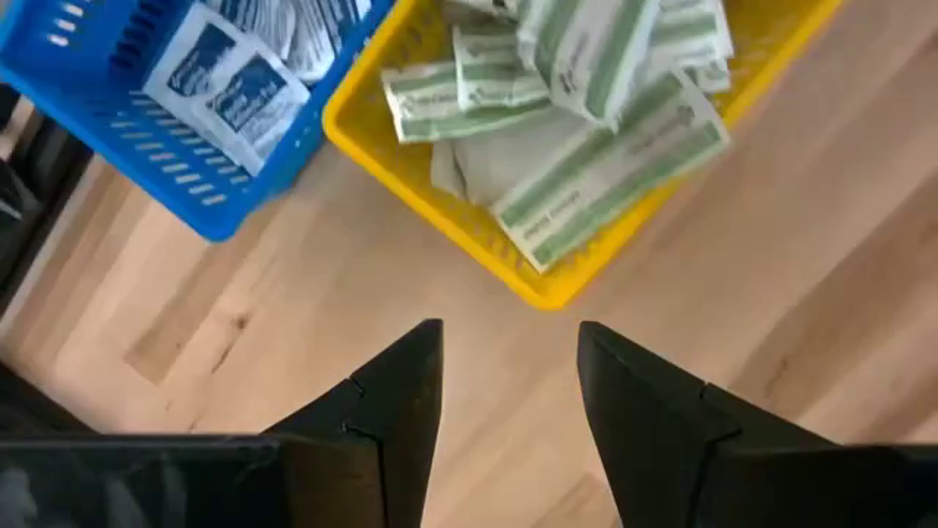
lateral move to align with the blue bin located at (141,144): 14.8 centimeters to the left
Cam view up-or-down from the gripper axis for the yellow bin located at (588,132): Up
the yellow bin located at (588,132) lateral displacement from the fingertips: 3.0 centimeters to the right
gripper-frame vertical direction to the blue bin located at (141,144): Up
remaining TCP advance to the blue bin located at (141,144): 10.3 centimeters
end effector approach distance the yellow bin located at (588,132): 7.7 centimeters
